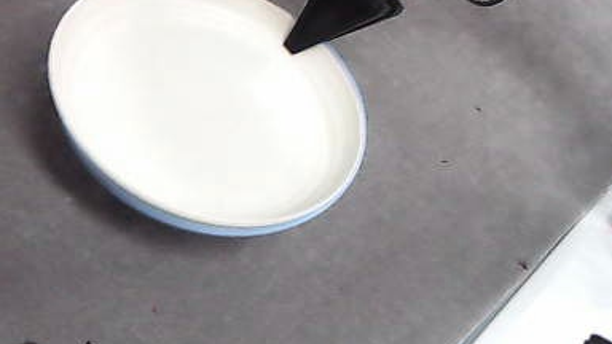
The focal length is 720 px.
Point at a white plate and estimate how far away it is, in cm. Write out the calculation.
Position in the image: (214, 129)
Edge pixels: (56, 32), (351, 180)
Size in the image = √((351 − 56)² + (180 − 32)²) = 330 px
Real size ≈ 21.7 cm
Depth = focal length × real size ÷ size in the image = 720 × 21.7 ÷ 330 = 47.3 cm
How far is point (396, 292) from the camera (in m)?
0.508
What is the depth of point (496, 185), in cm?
59.9
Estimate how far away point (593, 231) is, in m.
0.592
